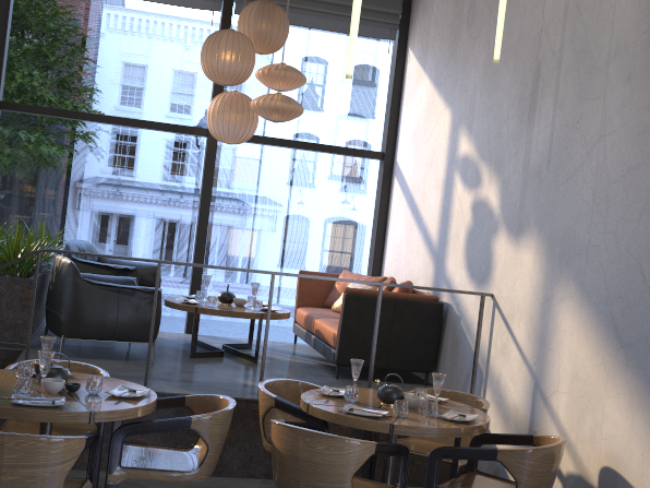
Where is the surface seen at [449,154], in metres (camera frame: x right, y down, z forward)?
(1.07, -0.76, 8.21)

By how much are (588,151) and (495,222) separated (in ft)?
4.69

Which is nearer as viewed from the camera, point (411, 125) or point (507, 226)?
point (507, 226)

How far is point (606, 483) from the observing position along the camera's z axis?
16.6 ft

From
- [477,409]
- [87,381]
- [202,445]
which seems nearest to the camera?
[87,381]

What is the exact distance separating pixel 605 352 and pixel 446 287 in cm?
276

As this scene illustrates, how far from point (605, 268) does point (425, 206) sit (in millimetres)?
3494

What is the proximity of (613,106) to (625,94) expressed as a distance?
0.45ft

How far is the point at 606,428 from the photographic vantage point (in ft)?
16.8

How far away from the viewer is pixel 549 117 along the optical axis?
6273mm

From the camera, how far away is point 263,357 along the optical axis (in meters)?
6.60

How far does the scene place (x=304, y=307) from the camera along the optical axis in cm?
967

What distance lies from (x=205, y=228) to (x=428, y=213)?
233 cm

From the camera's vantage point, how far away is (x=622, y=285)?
16.8 feet

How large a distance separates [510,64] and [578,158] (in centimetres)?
149

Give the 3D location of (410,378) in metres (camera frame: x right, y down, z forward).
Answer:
(0.73, 1.14, 8.24)

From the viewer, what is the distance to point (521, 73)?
22.3ft

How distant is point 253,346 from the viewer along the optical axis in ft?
30.2

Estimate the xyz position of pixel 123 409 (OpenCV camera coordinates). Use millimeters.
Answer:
(-965, 796, 4712)

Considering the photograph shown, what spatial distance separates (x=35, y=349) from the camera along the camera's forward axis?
7593 millimetres

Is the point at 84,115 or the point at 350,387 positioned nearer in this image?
the point at 350,387

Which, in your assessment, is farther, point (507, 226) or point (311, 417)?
point (507, 226)

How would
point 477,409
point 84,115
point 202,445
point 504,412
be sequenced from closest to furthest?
point 202,445 < point 477,409 < point 504,412 < point 84,115
